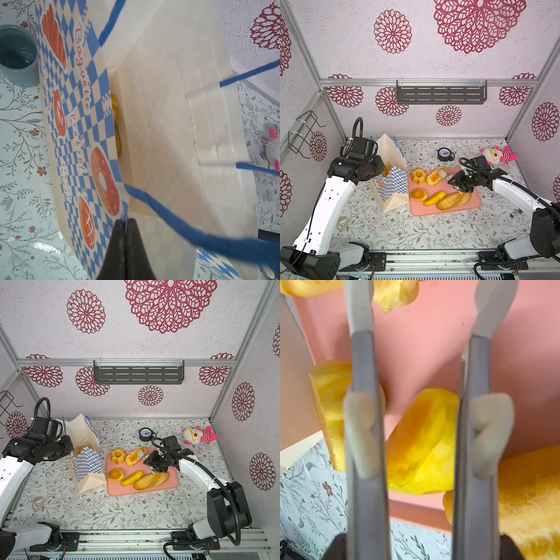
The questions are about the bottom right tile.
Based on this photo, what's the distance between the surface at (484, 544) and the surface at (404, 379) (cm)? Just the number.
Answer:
18.1
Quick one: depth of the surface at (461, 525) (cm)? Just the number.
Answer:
8.1
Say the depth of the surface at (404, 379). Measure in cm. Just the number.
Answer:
25.1
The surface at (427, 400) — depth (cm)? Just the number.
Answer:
19.1
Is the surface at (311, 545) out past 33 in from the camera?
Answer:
no
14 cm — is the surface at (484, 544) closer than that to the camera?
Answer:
yes
